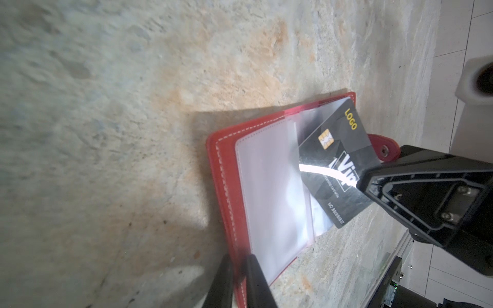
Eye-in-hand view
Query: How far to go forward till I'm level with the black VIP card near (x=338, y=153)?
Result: Approximately 5.6 centimeters
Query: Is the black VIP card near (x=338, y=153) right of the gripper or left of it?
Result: Right
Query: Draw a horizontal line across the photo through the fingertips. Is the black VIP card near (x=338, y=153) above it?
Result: Yes
